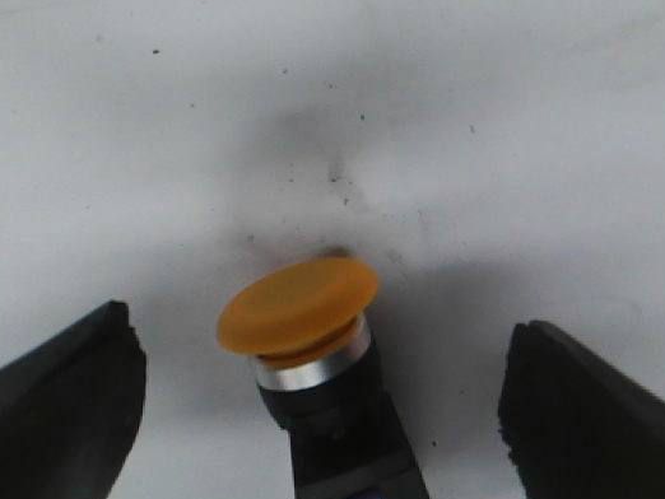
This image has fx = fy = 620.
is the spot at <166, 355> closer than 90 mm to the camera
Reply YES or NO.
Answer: NO
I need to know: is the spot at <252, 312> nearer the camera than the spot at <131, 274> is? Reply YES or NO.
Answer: YES
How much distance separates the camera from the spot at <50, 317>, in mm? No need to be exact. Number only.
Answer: 163
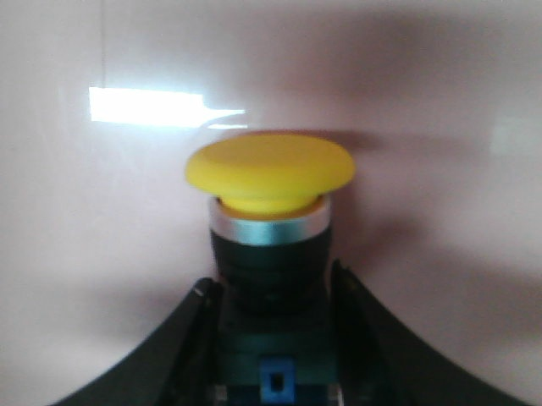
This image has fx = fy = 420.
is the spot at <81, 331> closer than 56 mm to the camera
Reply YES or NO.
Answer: NO
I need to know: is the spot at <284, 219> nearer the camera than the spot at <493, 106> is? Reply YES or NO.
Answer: YES
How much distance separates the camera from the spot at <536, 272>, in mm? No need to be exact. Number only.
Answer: 128
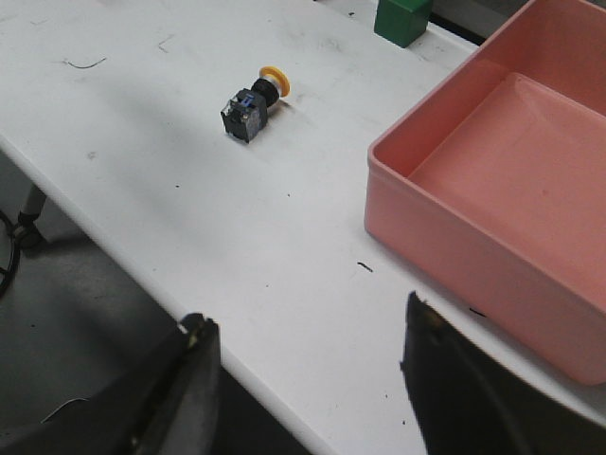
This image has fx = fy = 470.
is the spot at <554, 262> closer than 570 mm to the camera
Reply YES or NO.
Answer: YES
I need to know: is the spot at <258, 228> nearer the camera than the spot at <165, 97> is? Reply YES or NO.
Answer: YES
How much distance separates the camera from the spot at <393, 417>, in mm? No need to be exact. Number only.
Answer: 338
